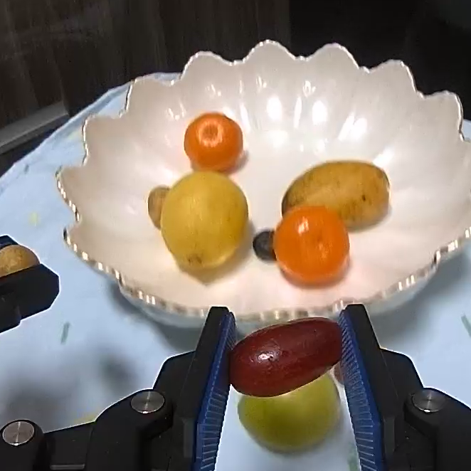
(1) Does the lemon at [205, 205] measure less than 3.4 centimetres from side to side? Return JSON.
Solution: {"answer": false}
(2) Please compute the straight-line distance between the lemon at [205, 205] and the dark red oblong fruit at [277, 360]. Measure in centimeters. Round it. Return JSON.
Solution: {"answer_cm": 16}
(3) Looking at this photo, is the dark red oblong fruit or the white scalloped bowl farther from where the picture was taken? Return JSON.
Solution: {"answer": "white scalloped bowl"}
